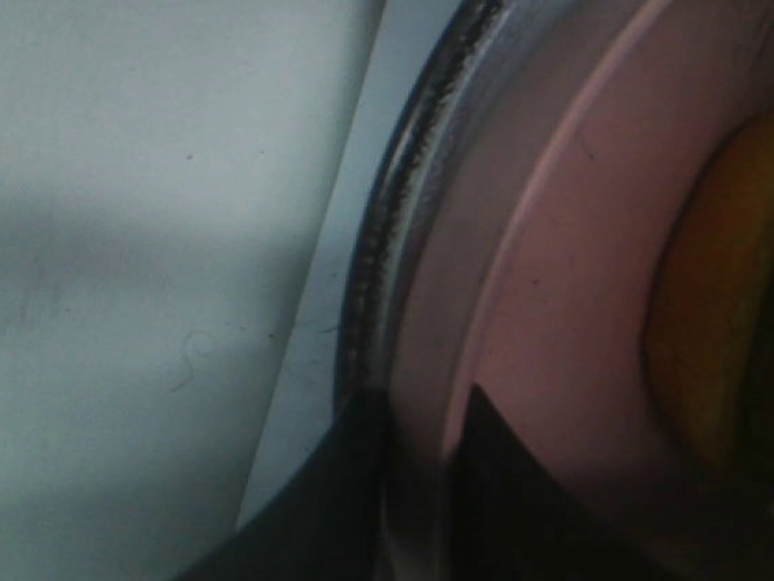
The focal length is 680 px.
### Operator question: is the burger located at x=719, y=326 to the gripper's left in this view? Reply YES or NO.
NO

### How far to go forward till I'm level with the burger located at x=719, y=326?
1.9 centimeters

